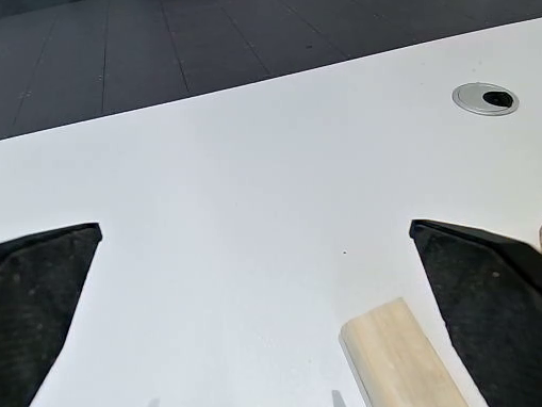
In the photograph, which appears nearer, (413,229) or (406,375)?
(413,229)

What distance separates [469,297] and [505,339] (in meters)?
0.012

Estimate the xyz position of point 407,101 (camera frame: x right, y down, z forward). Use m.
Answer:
(0.159, -0.118, 0.383)

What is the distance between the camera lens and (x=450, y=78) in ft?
1.348

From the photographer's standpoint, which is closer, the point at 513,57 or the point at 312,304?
the point at 312,304

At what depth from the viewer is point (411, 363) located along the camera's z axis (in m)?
0.168

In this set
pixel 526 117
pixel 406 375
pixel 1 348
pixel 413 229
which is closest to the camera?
pixel 1 348

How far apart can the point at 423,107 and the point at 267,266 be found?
270 millimetres

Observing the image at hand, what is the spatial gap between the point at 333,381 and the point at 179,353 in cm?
9.7

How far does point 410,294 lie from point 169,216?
0.205m

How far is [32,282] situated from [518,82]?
0.495m

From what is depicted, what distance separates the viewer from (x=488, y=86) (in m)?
0.389

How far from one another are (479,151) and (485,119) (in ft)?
0.195

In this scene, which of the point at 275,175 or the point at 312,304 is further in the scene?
the point at 275,175

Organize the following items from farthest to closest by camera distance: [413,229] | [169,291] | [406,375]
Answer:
[169,291] > [406,375] > [413,229]

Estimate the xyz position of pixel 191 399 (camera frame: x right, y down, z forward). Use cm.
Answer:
(-4.6, 11.3, 18.2)

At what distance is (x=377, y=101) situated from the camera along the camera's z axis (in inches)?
15.29

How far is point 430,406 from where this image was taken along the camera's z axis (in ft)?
0.506

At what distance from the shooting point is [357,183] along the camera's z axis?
11.60 inches

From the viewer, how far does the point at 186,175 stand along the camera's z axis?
0.327 meters

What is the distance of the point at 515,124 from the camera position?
1.095ft

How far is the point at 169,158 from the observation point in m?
0.349

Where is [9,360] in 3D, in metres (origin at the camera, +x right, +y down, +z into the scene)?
(-0.053, 0.032, 0.064)
